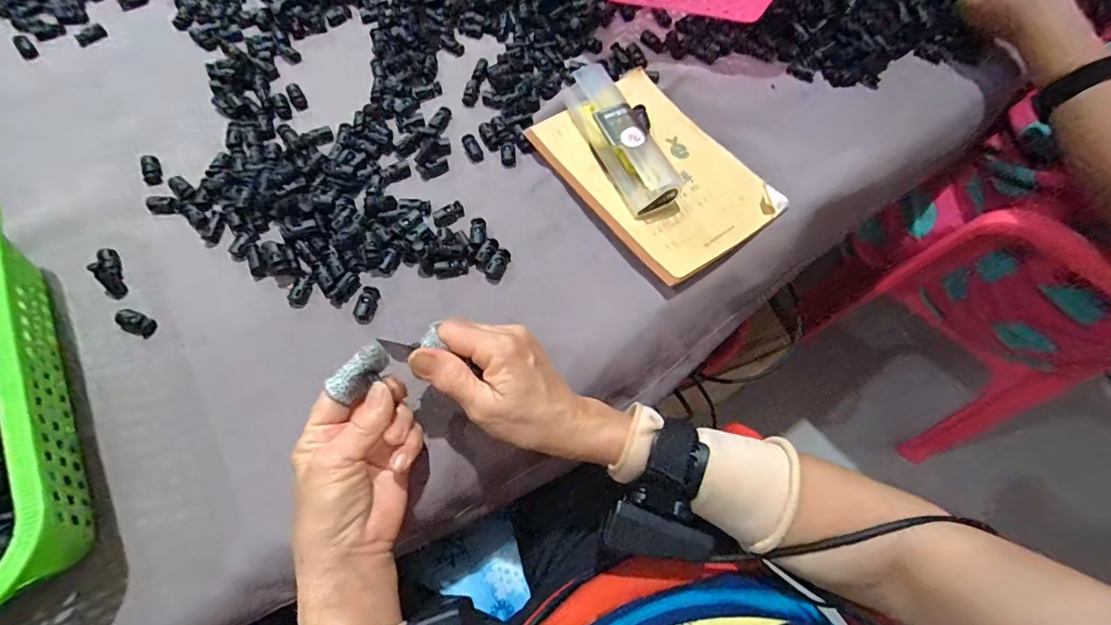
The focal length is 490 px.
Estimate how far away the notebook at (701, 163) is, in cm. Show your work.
Endpoints: (569, 109), (718, 260)
Physical size ≈ 19.4 cm
Apparent size = √((718 − 569)² + (260 − 109)²) = 212 px
Distance = focal length × physical size / apparent size = 490 × 19.4 / 212 = 44.8 cm
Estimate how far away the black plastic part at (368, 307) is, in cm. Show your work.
Endpoints: (374, 286), (360, 324)
Physical size ≈ 3.2 cm
Apparent size = √((374 − 360)² + (324 − 286)²) = 40 px
Distance = focal length × physical size / apparent size = 490 × 3.2 / 40 = 39.2 cm
